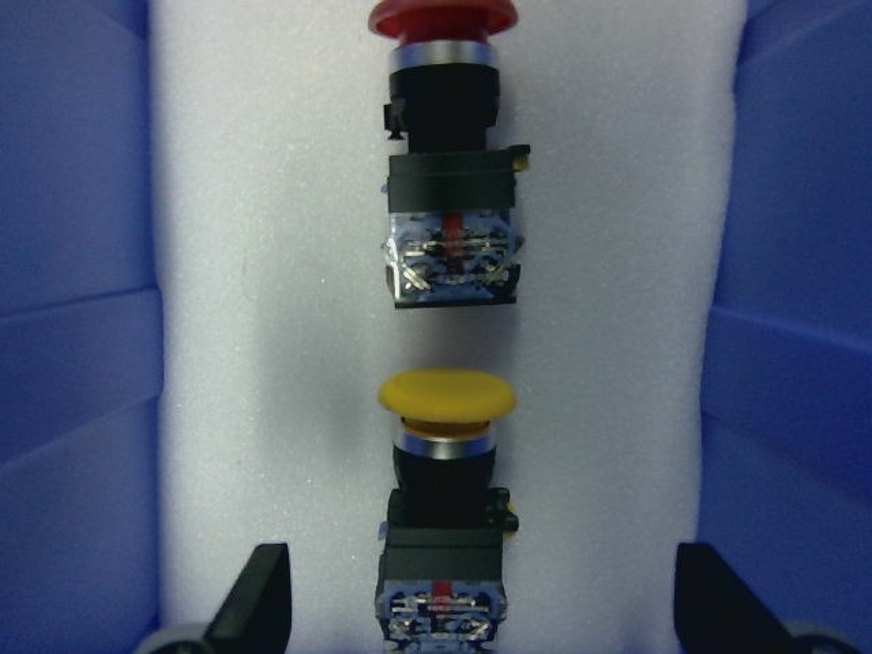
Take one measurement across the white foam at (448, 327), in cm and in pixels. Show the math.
Real size: about 16.5 cm
Edges: (166, 327), (703, 327)
Size in pixels = 703 - 166 = 537 px
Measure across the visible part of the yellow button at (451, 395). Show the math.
Real size: about 3.9 cm
Edges: (379, 391), (514, 399)
Size in pixels = sqrt((514 - 379)^2 + (399 - 391)^2) = 135 px
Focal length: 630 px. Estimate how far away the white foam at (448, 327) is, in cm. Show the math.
Depth = focal length * real size / size in pixels = 630 * 16.5 / 537 = 19.4 cm
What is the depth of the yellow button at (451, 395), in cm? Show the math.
Depth = focal length * real size / size in pixels = 630 * 3.9 / 135 = 18.2 cm
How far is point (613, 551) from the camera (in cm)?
20.5
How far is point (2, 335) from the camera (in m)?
0.13
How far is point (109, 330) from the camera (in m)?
0.17
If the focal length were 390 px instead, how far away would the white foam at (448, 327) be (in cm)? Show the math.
Depth = focal length * real size / size in pixels = 390 * 16.5 / 537 = 12.0 cm
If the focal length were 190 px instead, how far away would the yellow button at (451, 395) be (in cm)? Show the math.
Depth = focal length * real size / size in pixels = 190 * 3.9 / 135 = 5.5 cm
